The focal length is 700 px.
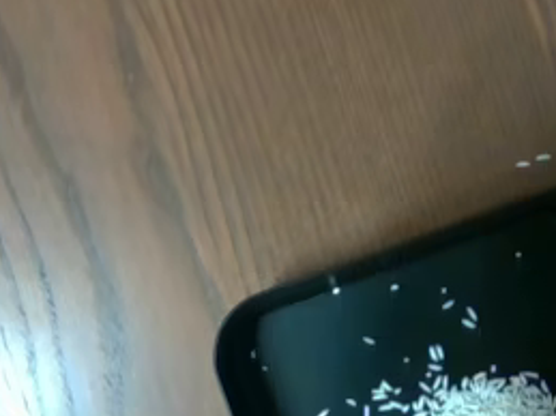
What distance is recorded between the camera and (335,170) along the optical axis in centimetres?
32.5

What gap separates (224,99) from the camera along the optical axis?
32.6 centimetres

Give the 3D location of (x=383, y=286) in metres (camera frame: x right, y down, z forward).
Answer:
(0.048, 0.036, 0.316)

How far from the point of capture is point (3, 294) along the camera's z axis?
308 millimetres

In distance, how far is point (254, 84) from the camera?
1.075ft

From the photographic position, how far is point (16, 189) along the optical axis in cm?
31.5

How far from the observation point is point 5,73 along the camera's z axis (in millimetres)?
321

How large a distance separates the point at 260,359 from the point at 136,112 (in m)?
0.13

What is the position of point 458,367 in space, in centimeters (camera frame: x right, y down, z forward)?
(8.2, 7.3, 31.3)

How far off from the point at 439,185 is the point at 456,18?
82mm

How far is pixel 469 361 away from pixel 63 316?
184 millimetres

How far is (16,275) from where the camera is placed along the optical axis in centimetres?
31.0

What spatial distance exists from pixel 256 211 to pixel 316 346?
0.220 ft

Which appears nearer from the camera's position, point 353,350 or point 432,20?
point 353,350

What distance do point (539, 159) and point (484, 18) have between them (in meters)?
0.07

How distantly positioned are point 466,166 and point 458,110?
0.03m

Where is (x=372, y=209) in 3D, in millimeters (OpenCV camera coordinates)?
(43, 1, 323)

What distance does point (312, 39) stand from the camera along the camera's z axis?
1.090 ft

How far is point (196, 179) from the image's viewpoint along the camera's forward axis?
0.32 meters

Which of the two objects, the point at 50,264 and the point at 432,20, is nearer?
the point at 50,264
